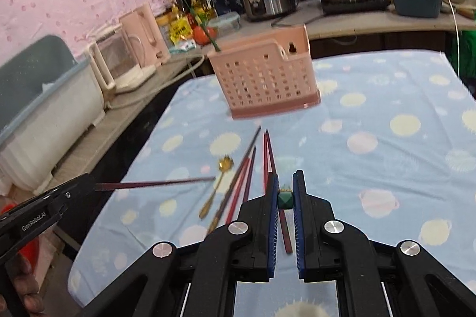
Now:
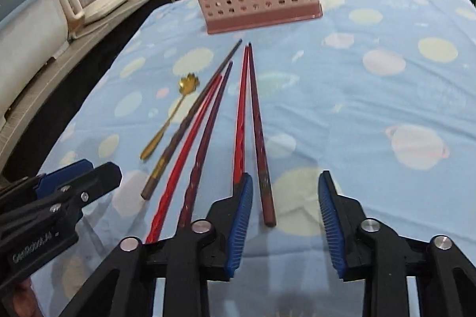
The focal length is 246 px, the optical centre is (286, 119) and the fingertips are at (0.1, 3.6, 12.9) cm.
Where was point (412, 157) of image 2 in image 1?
[374, 210]
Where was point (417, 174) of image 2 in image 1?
[377, 220]
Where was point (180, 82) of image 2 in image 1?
[219, 163]
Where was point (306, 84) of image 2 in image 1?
[308, 164]
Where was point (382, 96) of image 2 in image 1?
[358, 170]
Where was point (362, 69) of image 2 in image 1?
[347, 150]
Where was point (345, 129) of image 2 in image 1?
[333, 195]
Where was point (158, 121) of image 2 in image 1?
[207, 192]
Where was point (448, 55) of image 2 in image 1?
[413, 128]
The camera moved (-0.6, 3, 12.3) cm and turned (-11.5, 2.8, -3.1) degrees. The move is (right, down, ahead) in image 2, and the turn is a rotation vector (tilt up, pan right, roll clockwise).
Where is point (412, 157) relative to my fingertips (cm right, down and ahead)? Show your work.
Same point in image 1: (374, 210)
Lens distortion: large, but it mostly cancels out here
With the camera's turn undone = (374, 210) rotated by (11.5, -2.8, 3.1) degrees = (353, 160)
Shift in x = 353 - 412 = -59 px
Pixels from centre = 353 - 286 = 67 px
Depth = (focal length × move right - pixels from centre × move ahead) / shift = (246 × (-0.6) - 67 × 12.3) / (-59) = (-147.6 - 824.1) / (-59) = -971.7 / (-59) = 16.5 cm
Right of the camera ≈ 9.4 cm
Down from the camera ≈ 2.8 cm
Offset = (right, down, depth) - fingertips = (9.4, 2.8, 16.5) - (0.1, 3.6, 12.9) = (9.3, -0.8, 3.6) cm
Between the fingers? no
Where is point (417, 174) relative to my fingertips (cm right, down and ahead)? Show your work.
Same point in image 1: (377, 220)
Lens distortion: large, but it mostly cancels out here
With the camera's turn undone = (377, 220) rotated by (11.5, -2.8, 3.1) degrees = (355, 169)
Shift in x = 355 - 417 = -62 px
Pixels from centre = 355 - 286 = 69 px
Depth = (focal length × move right - pixels from centre × move ahead) / shift = (246 × (-0.6) - 69 × 12.3) / (-62) = (-147.6 - 848.7) / (-62) = -996.3 / (-62) = 16.1 cm
Right of the camera ≈ 9.8 cm
Down from the camera ≈ 4.1 cm
Offset = (right, down, depth) - fingertips = (9.8, 4.1, 16.1) - (0.1, 3.6, 12.9) = (9.7, 0.5, 3.2) cm
Between the fingers? no
